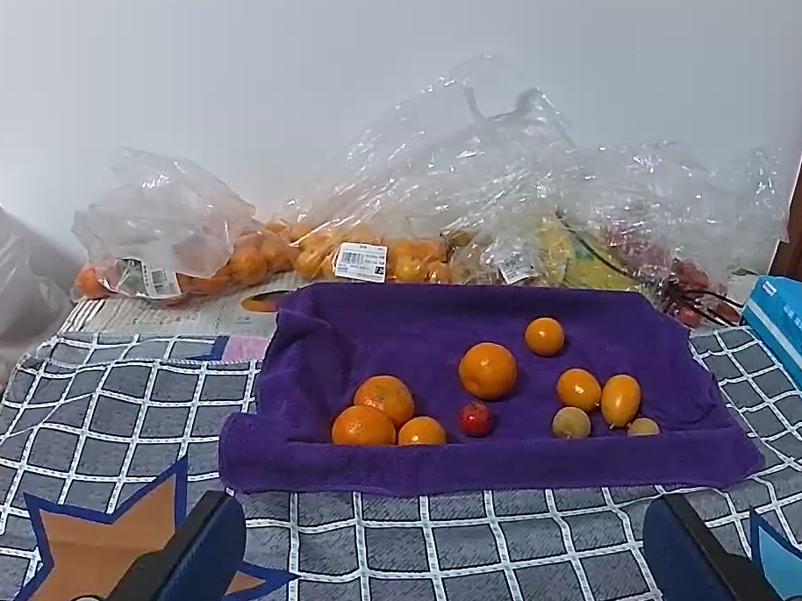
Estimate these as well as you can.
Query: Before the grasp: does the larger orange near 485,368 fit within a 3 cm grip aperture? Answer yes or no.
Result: No.
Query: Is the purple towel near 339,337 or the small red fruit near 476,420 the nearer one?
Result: The small red fruit.
